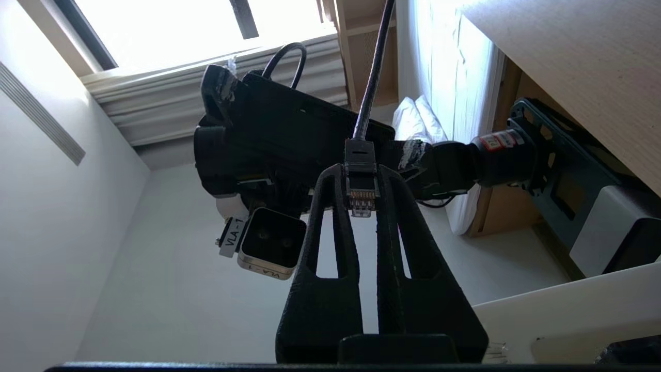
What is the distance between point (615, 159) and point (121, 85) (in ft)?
8.954

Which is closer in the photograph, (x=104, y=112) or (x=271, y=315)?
(x=271, y=315)

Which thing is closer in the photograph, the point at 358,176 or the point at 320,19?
the point at 358,176

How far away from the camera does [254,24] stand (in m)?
2.359

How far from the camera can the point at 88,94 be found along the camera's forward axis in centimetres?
229.3

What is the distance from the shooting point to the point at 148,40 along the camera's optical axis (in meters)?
2.364

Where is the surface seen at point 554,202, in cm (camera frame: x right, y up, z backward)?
(33.3, -2.3, -49.3)

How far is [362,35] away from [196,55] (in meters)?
1.178

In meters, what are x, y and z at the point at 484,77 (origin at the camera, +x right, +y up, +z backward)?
(0.538, 0.384, -1.166)

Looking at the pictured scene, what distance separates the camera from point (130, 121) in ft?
8.269

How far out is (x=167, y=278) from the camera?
2.044 m

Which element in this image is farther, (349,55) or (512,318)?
(349,55)

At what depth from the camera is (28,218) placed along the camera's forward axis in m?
1.710

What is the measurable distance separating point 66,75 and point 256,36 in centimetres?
125.0

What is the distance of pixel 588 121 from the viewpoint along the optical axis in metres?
0.347

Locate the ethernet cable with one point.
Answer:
(375, 70)

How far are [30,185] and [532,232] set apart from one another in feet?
8.816

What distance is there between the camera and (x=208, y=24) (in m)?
2.333
